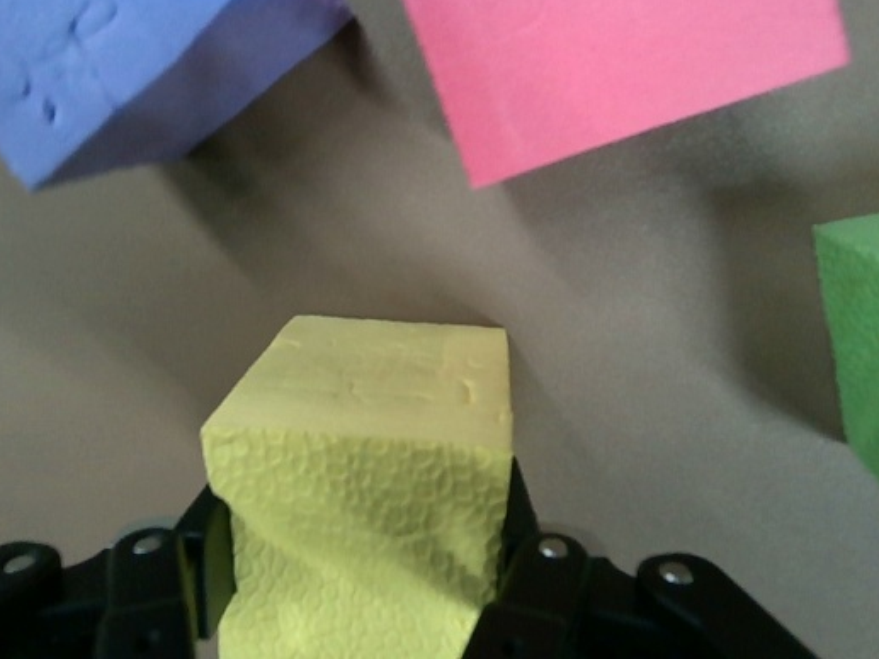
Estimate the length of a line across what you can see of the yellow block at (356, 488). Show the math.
Real size: about 5.7 cm
Edge pixels: (213, 488), (507, 488)
Size in pixels = 507 - 213 = 294 px
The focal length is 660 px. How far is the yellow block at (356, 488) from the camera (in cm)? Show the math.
Distance from the camera = focal length * real size / size in pixels = 660 * 5.7 / 294 = 12.8 cm
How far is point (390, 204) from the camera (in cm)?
17.2
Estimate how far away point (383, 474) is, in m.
0.123
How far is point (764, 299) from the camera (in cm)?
16.3
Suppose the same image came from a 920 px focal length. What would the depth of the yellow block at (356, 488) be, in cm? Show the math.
Distance from the camera = focal length * real size / size in pixels = 920 * 5.7 / 294 = 17.8 cm
